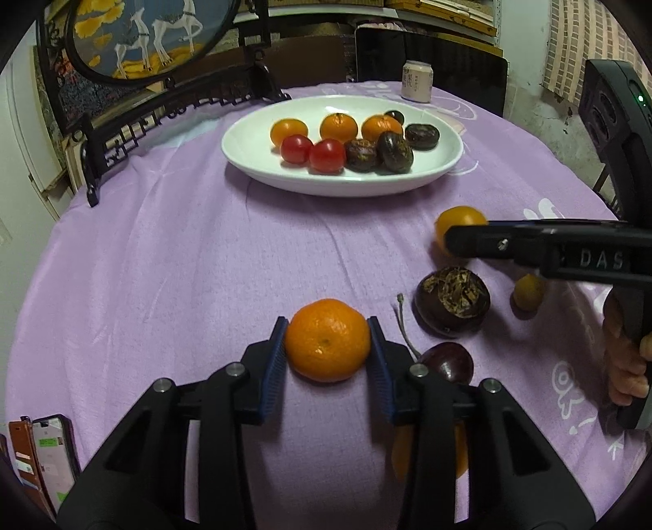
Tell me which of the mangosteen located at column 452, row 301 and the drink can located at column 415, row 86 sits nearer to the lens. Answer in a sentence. Comparing the mangosteen located at column 452, row 301 with the drink can located at column 415, row 86, the nearer to the camera is the mangosteen.
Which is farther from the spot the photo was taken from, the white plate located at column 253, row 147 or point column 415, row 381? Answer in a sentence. Of the two, the white plate located at column 253, row 147 and point column 415, row 381, the farther is the white plate located at column 253, row 147.
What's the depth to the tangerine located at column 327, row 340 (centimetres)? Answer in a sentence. The tangerine located at column 327, row 340 appears at a camera distance of 9.9 cm.
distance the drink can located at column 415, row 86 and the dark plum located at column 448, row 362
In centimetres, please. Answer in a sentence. The real-world distance between the drink can located at column 415, row 86 and the dark plum located at column 448, row 362 is approximately 51.1 cm.
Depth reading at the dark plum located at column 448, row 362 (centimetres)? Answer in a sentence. The camera's distance to the dark plum located at column 448, row 362 comes out to 9.2 cm.
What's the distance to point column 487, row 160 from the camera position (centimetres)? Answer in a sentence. Point column 487, row 160 appears at a camera distance of 25.4 cm.
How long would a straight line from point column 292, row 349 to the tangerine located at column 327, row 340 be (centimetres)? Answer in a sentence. distance from point column 292, row 349 to the tangerine located at column 327, row 340 is roughly 1.7 cm
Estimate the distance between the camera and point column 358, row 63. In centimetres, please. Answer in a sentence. From the lens, point column 358, row 63 is about 83.0 cm away.
